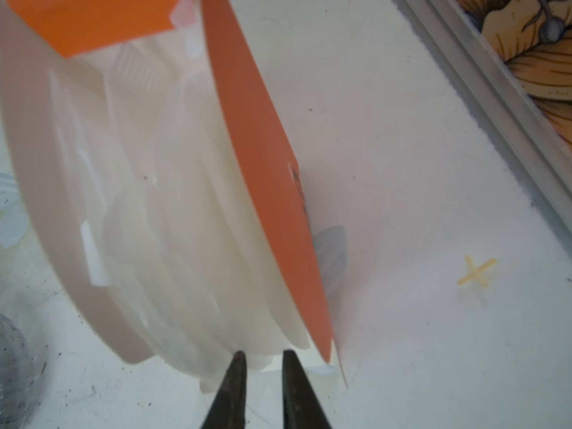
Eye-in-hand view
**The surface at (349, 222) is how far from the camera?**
About 163 millimetres

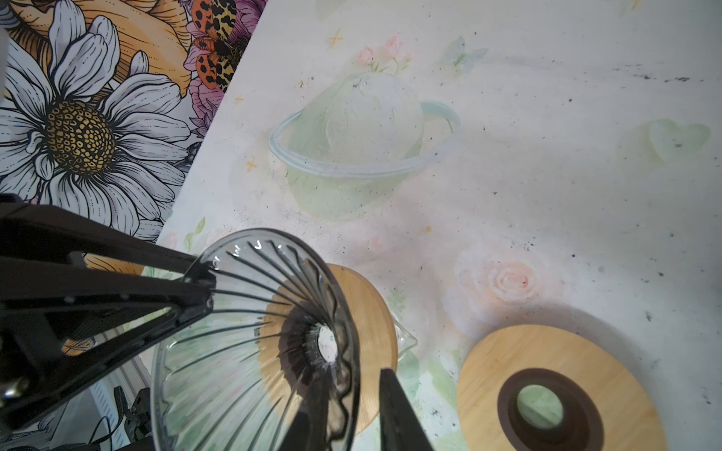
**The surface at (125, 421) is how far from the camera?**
About 406 millimetres

